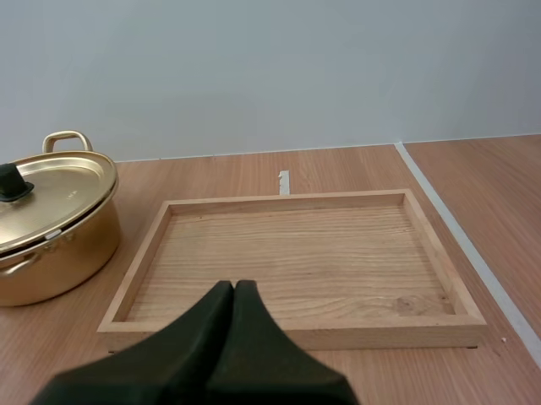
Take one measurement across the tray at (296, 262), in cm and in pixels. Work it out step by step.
Real span: about 25.9 cm
Edge pixels: (125, 275), (454, 267)
Apparent span = sqrt((454 - 125)^2 + (275 - 267)^2) = 329 px
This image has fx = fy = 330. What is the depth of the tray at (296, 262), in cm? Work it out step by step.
Distance from the camera = focal length * real span / apparent span = 330 * 25.9 / 329 = 26.0 cm
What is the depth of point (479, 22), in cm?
37.1
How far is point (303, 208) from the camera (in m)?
0.344
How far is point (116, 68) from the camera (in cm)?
41.2
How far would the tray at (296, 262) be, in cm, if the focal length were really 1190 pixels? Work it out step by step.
Distance from the camera = focal length * real span / apparent span = 1190 * 25.9 / 329 = 93.7 cm
